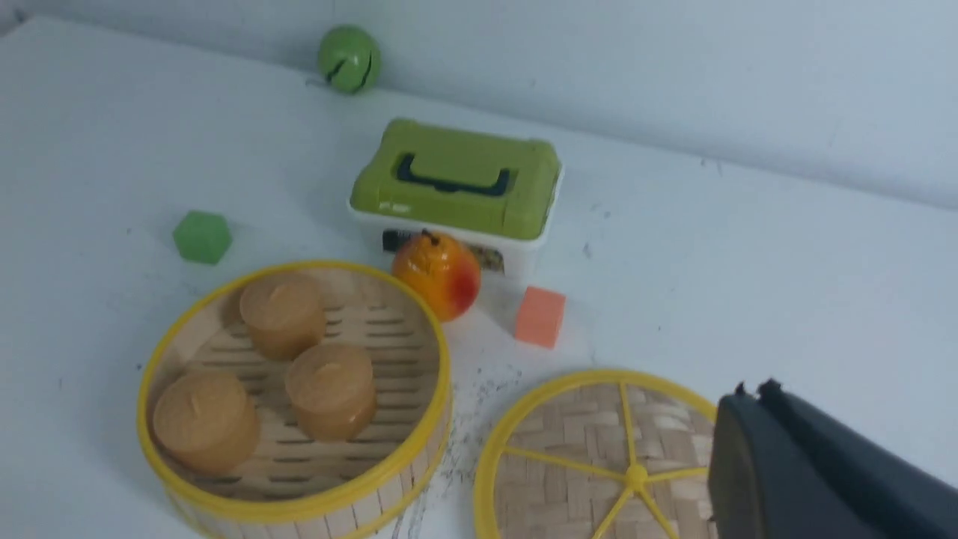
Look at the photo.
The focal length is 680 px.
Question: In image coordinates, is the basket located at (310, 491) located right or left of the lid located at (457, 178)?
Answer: Left.

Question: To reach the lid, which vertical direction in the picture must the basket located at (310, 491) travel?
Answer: Up.

